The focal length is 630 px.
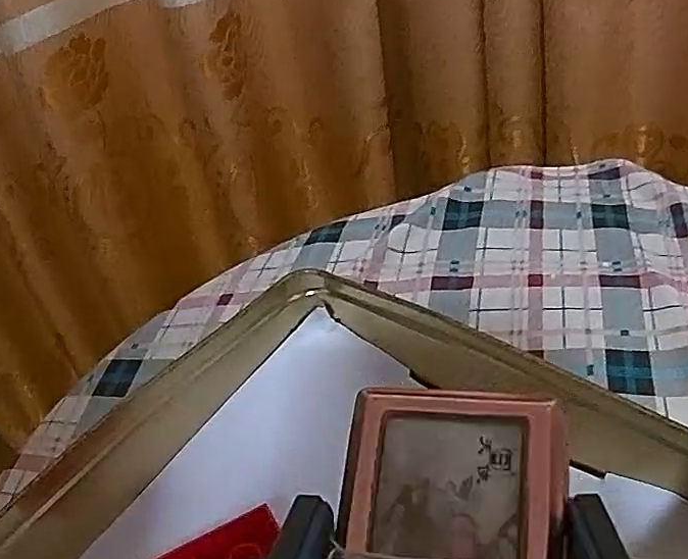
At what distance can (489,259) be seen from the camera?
0.31 metres

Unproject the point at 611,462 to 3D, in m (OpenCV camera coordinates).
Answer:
(0.094, 0.064, 0.201)

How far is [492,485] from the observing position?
0.11 meters

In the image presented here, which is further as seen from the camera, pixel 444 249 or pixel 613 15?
pixel 613 15

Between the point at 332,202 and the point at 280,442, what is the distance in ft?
1.40

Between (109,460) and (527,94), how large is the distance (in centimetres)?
42.3

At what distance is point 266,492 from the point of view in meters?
0.23

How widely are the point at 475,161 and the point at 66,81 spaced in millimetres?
414

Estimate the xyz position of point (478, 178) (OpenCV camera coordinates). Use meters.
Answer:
(0.078, -0.061, 0.365)

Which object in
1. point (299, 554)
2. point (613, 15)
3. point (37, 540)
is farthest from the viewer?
point (613, 15)

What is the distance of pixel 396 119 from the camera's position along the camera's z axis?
55.6 centimetres

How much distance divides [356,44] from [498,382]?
0.36 m

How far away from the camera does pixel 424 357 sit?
24.9cm

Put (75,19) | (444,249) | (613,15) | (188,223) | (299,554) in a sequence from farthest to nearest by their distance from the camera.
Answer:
(188,223) > (75,19) > (613,15) > (444,249) > (299,554)

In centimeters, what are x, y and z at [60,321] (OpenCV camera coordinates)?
(-38.5, 4.8, 78.8)

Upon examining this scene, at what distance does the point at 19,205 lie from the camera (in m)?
0.70

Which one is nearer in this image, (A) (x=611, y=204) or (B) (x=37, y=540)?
(B) (x=37, y=540)

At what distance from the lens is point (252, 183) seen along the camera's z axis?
59.4cm

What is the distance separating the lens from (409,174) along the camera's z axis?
0.58 meters

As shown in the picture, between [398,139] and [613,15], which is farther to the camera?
[398,139]

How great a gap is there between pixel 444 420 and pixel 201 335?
0.22 meters

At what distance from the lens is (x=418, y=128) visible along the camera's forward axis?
553 mm

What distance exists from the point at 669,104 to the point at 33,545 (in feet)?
1.70
